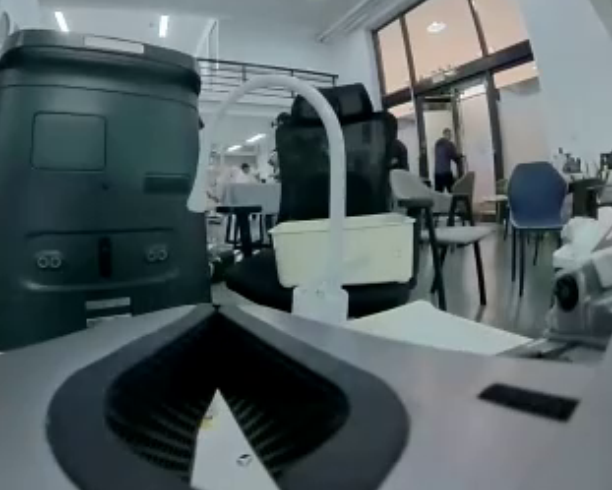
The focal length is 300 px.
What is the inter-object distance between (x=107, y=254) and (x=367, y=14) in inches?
259.64

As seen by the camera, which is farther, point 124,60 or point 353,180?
point 353,180

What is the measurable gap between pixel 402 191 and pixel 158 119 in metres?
1.427

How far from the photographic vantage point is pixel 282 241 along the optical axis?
73.0cm

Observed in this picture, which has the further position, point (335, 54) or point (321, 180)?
point (335, 54)

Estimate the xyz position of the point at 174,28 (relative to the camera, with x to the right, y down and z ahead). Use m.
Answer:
(-2.453, -4.295, 4.456)

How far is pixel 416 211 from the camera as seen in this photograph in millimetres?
1511

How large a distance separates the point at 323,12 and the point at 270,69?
1.760 meters

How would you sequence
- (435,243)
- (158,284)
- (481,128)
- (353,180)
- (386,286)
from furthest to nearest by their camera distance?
1. (481,128)
2. (435,243)
3. (353,180)
4. (386,286)
5. (158,284)

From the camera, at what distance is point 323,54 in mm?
6050

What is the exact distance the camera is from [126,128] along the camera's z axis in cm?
50.3

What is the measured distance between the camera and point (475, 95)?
14.801 feet

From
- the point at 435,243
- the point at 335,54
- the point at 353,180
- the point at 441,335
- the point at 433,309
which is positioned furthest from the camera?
the point at 335,54

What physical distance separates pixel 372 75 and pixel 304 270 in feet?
20.576

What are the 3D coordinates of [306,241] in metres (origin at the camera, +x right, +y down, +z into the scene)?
(0.001, -0.009, 0.727)

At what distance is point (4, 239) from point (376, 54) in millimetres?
7019

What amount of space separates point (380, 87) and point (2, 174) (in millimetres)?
6731

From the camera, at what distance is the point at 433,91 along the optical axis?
501.6cm

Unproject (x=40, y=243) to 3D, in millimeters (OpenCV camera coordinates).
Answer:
(-490, 27, 425)

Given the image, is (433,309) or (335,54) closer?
(433,309)

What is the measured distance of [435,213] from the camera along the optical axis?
70.23 inches

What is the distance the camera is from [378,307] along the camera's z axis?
0.714m

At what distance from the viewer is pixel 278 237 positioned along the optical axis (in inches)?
28.69
